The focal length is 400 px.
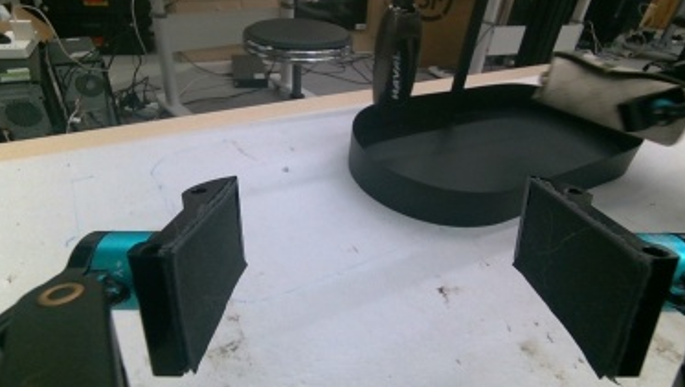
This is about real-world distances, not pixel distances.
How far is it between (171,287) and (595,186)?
1.234 feet

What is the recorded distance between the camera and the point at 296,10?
7.709 feet

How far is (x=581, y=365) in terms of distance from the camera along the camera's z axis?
19.3cm

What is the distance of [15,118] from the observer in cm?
114.4

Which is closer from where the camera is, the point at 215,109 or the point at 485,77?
the point at 485,77

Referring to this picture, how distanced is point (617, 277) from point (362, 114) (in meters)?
0.290

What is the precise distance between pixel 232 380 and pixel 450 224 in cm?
17.1

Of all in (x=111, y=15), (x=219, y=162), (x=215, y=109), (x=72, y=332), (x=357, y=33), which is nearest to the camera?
(x=72, y=332)

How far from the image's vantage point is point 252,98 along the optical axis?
2.018 metres

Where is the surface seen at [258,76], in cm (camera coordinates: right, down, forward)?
(-45.8, -63.8, 216.1)

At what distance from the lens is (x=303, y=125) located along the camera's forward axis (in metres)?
0.389

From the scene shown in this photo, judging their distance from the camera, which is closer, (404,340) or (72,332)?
(72,332)

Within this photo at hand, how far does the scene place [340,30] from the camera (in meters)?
1.193

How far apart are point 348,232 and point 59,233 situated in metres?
0.176

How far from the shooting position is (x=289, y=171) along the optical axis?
1.044 feet

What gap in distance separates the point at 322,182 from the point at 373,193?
4.3 cm

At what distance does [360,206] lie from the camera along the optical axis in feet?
0.942

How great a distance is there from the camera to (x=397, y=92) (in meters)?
0.360

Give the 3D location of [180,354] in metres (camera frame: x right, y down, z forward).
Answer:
(-0.030, 0.030, 0.073)

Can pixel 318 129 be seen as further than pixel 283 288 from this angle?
Yes

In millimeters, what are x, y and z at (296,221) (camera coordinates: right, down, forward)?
(-31, 18, 266)

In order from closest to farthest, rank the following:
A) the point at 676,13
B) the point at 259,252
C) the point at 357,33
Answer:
the point at 259,252 → the point at 357,33 → the point at 676,13

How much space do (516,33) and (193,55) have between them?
189.1 cm
